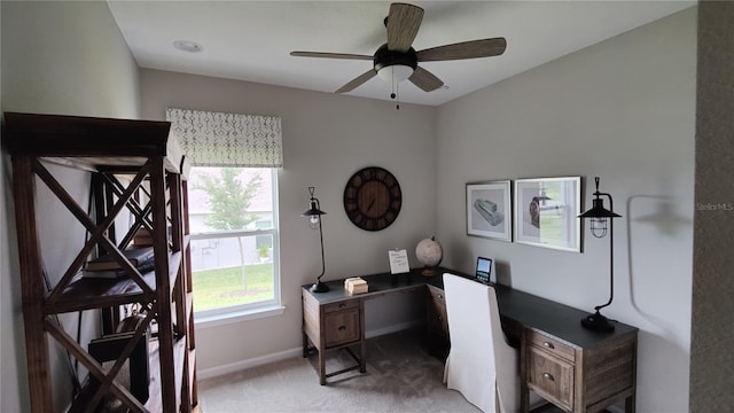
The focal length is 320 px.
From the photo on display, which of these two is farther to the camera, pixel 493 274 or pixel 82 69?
pixel 493 274

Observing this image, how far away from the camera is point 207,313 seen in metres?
2.89

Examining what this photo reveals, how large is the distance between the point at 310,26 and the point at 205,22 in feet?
2.02

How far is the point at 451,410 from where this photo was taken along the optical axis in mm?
2387

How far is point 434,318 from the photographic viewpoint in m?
3.17

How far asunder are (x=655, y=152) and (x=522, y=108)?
3.54 ft

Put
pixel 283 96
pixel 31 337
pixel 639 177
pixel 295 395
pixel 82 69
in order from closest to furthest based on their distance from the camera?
pixel 31 337, pixel 82 69, pixel 639 177, pixel 295 395, pixel 283 96

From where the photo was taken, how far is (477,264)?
3236mm

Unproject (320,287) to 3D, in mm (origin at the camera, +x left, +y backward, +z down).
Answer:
(434, -2990, 755)

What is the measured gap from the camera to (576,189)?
95.5 inches

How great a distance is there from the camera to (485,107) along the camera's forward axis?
3.22m

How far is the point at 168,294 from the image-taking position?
3.11 feet

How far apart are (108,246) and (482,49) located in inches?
72.2

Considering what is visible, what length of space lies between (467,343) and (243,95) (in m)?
2.81

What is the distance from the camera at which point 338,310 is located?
9.22 feet

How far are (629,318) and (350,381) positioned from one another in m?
2.14

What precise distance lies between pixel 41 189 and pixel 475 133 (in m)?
3.28

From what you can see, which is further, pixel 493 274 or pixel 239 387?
pixel 493 274

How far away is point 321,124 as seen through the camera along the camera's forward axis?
3250 millimetres

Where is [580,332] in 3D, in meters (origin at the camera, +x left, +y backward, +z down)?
(-1.37, -2.05, 0.80)

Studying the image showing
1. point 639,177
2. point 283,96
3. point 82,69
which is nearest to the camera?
point 82,69

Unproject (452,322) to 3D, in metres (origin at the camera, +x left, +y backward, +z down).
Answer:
(-0.67, -2.53, 0.92)
